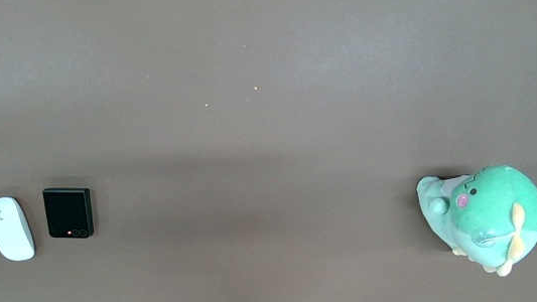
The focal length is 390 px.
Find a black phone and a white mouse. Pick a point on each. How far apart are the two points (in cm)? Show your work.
Black phone: at (69, 209), depth ≈ 63.5 cm
White mouse: at (6, 217), depth ≈ 64.0 cm
Difference in the image plane ≈ 10.9 cm
Depth difference = 64.0 − 63.5 = 0.5 cm
Total distance = √(difference in the image plane² + depth difference²) = √(10.9² + 0.5²) = 10.9 cm
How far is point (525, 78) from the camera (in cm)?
56.4
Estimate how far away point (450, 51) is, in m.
0.56
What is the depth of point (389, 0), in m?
0.55
